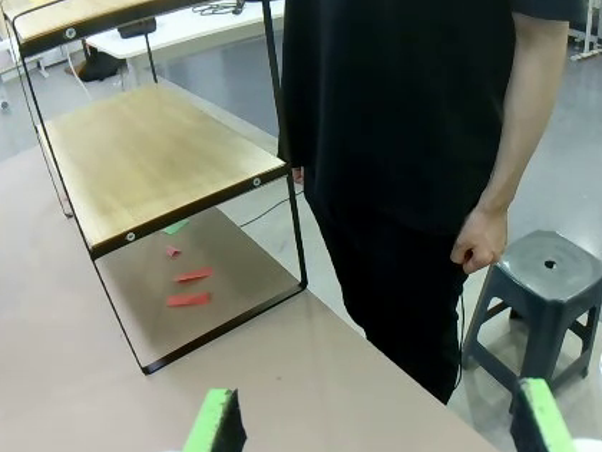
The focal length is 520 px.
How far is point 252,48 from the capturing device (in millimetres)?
4618

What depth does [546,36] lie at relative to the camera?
462mm

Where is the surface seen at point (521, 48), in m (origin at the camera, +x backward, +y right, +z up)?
(-0.488, 0.228, 0.190)

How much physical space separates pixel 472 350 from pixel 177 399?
1.14 metres

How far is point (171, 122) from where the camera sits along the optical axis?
632mm

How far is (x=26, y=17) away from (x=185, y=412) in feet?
1.38

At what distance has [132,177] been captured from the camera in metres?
0.52

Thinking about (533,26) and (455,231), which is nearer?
(533,26)

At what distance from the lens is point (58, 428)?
457mm

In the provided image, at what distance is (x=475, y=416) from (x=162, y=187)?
112.9cm

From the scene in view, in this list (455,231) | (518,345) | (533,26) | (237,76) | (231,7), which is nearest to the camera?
(533,26)

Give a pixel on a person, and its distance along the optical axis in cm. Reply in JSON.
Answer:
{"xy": [422, 53], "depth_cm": 51.1}

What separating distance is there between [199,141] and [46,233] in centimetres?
36.7

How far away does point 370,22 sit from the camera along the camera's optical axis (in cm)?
52.2

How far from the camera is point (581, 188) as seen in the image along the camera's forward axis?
2.16 meters

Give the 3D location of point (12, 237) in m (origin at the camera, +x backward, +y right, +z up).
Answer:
(-0.769, -0.483, -0.016)

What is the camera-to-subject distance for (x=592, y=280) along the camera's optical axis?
1129mm

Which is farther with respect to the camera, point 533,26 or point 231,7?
point 231,7
